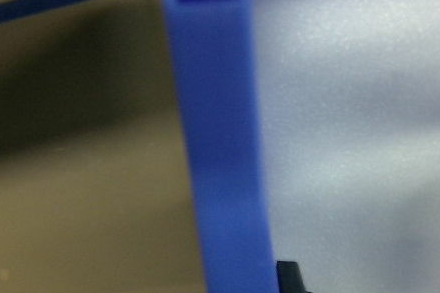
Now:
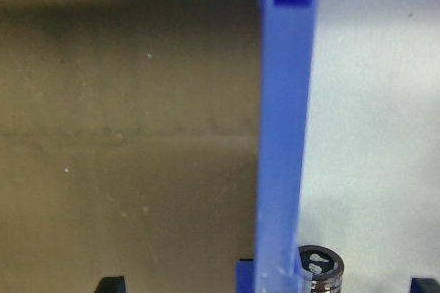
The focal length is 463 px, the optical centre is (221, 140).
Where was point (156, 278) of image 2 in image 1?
out of view
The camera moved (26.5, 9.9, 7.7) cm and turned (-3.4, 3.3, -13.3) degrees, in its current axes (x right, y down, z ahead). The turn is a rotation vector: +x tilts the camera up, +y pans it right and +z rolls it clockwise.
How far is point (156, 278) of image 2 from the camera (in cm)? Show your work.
Same point in image 1: out of view, so can't triangulate
Depth by eye ≈ 30.9 cm
